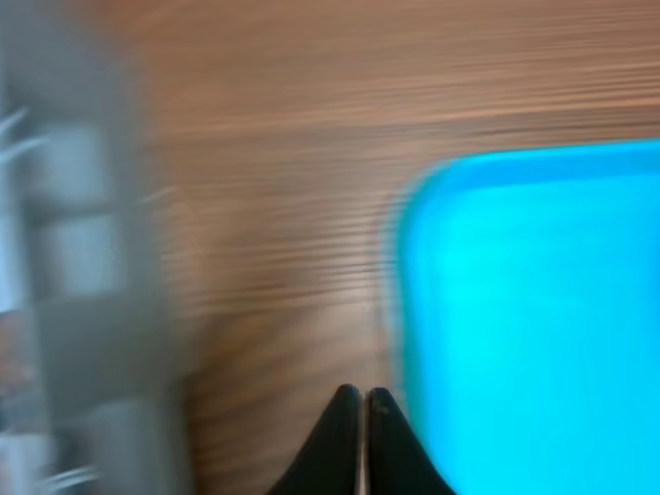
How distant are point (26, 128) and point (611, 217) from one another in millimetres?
275

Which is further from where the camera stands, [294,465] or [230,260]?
[230,260]

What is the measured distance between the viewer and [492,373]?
0.205m

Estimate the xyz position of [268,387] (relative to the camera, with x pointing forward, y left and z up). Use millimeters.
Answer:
(210, 28, -65)

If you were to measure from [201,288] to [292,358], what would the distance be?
5.4 cm

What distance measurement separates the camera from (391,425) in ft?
0.238

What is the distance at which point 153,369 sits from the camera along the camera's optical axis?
209mm

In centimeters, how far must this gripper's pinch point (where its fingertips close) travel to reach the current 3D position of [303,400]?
12.2

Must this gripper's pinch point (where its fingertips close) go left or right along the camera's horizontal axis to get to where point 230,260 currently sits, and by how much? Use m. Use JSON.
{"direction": "left", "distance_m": 0.053}

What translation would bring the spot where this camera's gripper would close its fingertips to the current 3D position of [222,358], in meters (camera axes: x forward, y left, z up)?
(0.116, 0.056, -0.017)

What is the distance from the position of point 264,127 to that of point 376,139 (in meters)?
0.055

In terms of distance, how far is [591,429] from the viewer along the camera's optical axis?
0.667 feet

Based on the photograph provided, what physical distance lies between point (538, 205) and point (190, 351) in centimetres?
18.1

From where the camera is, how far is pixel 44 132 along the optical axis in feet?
0.681

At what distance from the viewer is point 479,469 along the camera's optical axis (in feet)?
0.662

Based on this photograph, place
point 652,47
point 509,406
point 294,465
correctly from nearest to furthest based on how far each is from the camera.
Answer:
point 294,465
point 509,406
point 652,47

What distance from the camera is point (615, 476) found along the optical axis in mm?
202

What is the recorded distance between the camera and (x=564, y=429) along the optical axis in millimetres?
203

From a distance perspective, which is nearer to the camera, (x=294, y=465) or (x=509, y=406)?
(x=294, y=465)

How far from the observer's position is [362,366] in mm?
211

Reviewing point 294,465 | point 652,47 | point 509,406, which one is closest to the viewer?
point 294,465

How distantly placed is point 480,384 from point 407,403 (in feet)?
0.116

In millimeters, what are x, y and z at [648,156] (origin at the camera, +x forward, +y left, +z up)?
(206, -156, 45)

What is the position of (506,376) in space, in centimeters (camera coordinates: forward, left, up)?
(20.5, -8.4, -6.1)

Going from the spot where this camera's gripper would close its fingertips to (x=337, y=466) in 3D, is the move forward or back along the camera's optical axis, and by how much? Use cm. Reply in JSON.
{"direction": "back", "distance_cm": 3.3}

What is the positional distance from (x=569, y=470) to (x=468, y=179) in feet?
0.481
